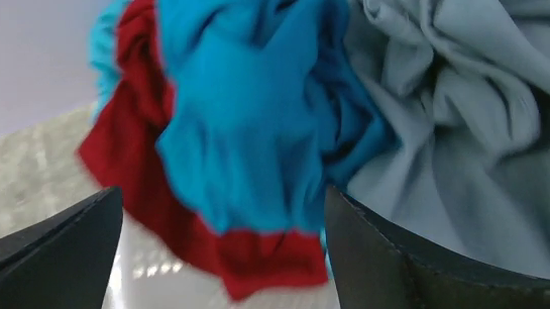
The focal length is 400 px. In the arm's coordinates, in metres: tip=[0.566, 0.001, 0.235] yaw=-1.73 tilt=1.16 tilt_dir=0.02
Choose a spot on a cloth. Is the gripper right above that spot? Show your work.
Cloth: pixel (275, 121)
Going straight down, the gripper lands at: (274, 212)
Offset right in the picture ≈ 0.015 m
Offset up in the picture ≈ 0.036 m
Picture right, in the arm's axes = (cos(yaw), sin(yaw)) = (cos(-1.73), sin(-1.73)) = (-0.159, -0.987)
Picture up, in the arm's axes = (-sin(yaw), cos(yaw)) = (0.987, -0.159)
Move = offset right × picture right + offset up × picture up = 0.015 × (-0.159, -0.987) + 0.036 × (0.987, -0.159) = (0.033, -0.021) m
Goal = tip + move = (0.566, 0.001) + (0.033, -0.021) = (0.599, -0.020) m
Length of the move = √(0.033² + (-0.021)²) = 0.039 m
Lined up (within 0.02 m)? 0.039 ≥ 0.02, so no
